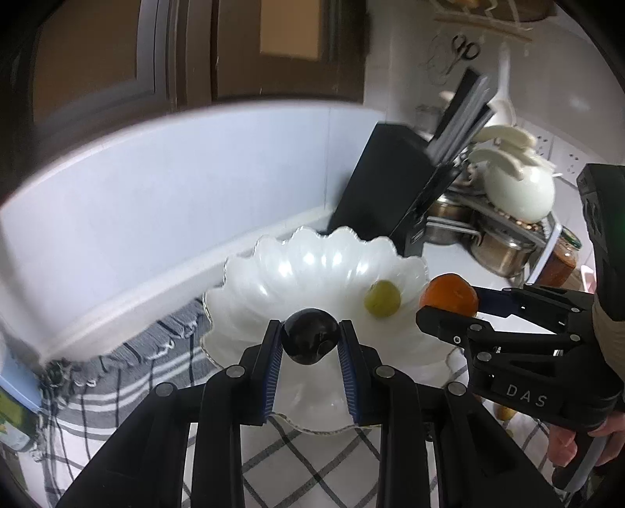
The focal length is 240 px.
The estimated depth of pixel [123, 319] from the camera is 25.0 centimeters.
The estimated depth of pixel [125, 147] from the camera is 17.7 centimeters.
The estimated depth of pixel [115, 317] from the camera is 24.1 centimeters.
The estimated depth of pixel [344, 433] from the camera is 19.5 centimeters.
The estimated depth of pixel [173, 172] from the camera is 23.5 centimeters.
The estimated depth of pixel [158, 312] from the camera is 28.6 centimeters.
